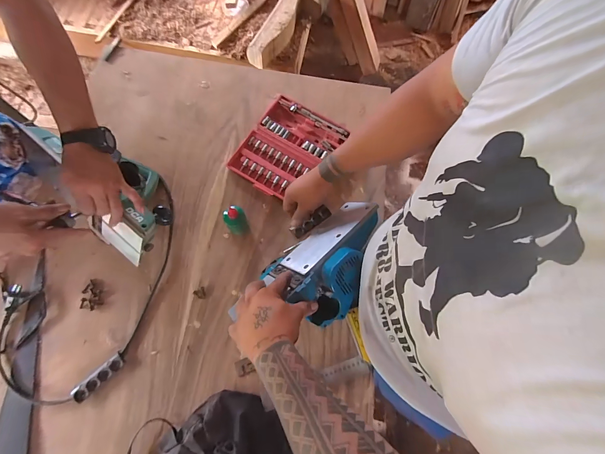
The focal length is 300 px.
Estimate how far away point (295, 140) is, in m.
0.75
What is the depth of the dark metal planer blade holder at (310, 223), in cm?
72.1
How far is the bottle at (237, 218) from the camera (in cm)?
66.7
